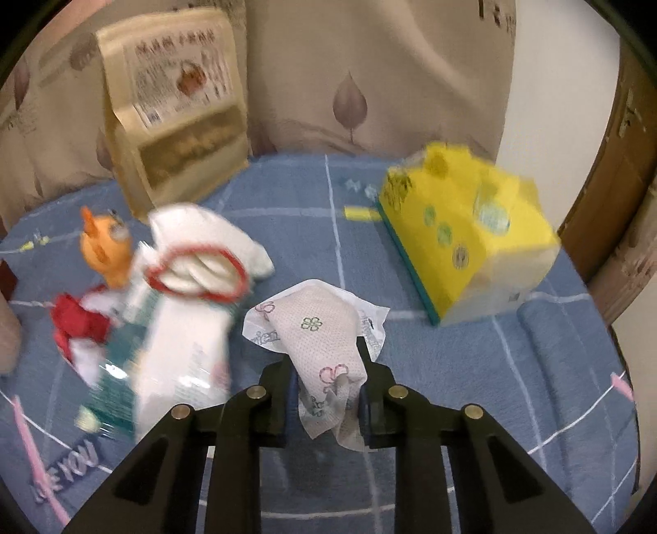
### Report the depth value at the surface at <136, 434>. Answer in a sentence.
The camera's distance to the surface at <136, 434> comes out to 8 centimeters.

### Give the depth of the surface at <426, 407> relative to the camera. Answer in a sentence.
The range from the camera to the surface at <426, 407> is 7 centimeters.

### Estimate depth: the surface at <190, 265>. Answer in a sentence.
The estimated depth of the surface at <190, 265> from the camera is 12 centimeters.

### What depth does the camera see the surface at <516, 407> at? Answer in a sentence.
The depth at the surface at <516, 407> is 12 centimeters.

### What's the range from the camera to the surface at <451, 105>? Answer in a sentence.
From the lens, the surface at <451, 105> is about 29 centimeters away.

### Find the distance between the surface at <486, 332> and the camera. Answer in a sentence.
From the viewpoint of this photo, the surface at <486, 332> is 17 centimeters away.

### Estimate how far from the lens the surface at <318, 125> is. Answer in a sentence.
Relative to the camera, the surface at <318, 125> sits at a depth of 33 centimeters.

